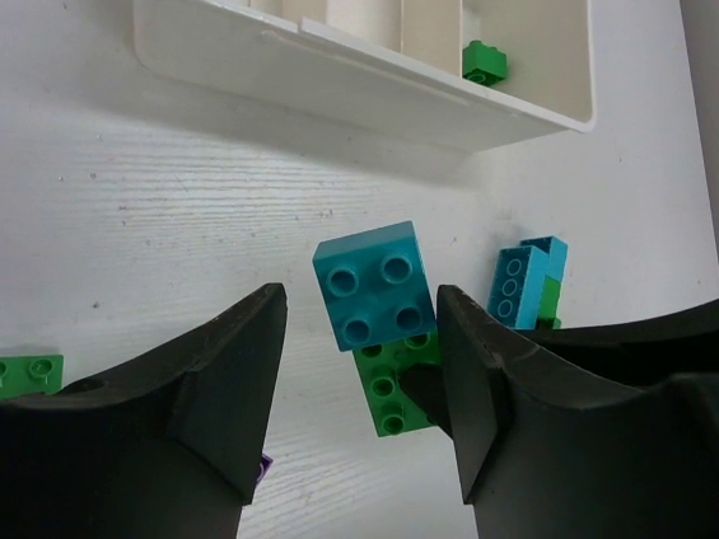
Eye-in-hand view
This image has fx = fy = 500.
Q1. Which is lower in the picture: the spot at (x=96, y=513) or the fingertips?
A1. In the picture, the spot at (x=96, y=513) appears lower than the fingertips.

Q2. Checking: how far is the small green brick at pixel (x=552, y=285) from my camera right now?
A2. About 36.9 centimetres from the camera.

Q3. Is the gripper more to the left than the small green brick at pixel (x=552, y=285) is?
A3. Yes

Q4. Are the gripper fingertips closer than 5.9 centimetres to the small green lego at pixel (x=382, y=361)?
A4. Yes

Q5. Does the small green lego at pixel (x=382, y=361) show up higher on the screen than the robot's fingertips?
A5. No.

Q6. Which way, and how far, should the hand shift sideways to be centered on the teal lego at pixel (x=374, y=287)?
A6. Probably 0.2 centimetres to the right.

